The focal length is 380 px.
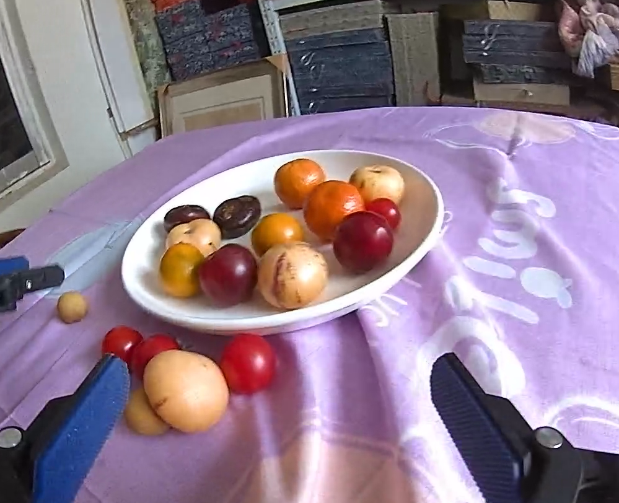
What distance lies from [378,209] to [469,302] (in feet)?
0.325

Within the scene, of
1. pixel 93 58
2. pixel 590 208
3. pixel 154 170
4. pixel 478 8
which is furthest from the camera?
pixel 93 58

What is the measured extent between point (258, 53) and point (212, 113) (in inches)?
12.56

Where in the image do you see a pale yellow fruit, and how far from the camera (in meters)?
(186, 390), 0.167 meters

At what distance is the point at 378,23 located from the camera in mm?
1153

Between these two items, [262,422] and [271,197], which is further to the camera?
[271,197]

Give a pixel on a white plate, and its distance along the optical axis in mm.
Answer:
(416, 208), 287 mm

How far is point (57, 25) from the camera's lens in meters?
1.083

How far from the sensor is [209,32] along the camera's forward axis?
143.3 cm

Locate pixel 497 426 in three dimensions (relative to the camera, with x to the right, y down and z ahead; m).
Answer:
(0.043, 0.039, 0.072)

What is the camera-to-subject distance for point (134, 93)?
4.892 ft

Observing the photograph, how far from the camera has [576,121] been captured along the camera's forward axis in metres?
0.475

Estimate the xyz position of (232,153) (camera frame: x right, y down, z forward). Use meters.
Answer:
(-0.114, -0.147, 0.549)

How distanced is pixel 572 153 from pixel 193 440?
49.5 cm

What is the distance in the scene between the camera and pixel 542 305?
0.693 feet

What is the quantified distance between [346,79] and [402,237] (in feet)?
4.015

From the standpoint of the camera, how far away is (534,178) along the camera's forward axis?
1.132ft

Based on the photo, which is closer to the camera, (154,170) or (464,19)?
(154,170)

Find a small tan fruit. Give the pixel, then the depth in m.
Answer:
[72,307], 0.273 m

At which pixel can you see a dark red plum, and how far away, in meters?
(228, 273), 0.234 meters

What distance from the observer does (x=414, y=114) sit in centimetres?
59.4
